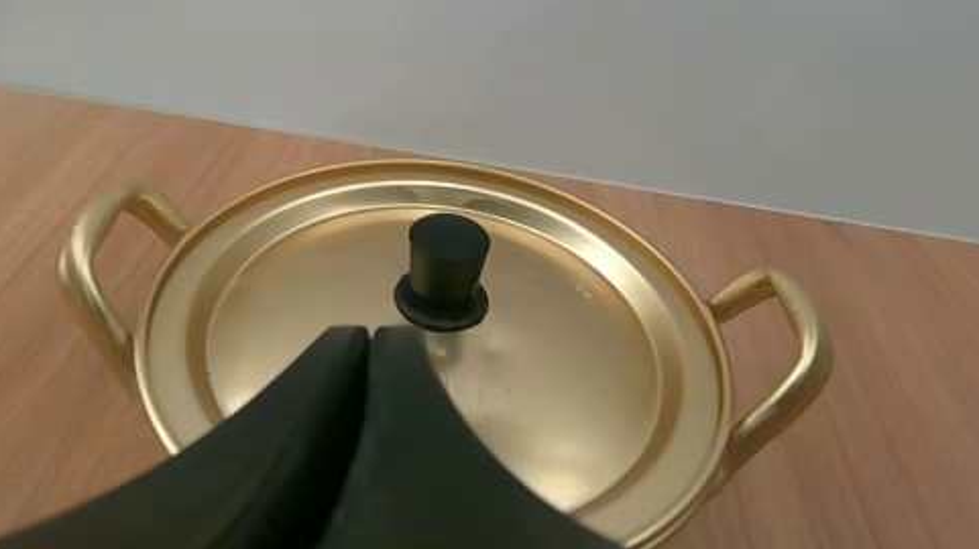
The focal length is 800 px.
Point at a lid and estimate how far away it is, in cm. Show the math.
Position in the image: (579, 362)
Opposite edges: (162, 274), (728, 393)
Apparent size = √((728 - 162)² + (393 - 274)²) = 578 px
Physical size ≈ 16.1 cm
Depth = focal length × physical size / apparent size = 800 × 16.1 / 578 = 22.3 cm
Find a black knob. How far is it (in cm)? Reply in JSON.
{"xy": [438, 293], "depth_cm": 21.8}
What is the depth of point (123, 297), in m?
0.313
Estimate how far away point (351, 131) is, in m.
0.445
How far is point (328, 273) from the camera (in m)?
0.247
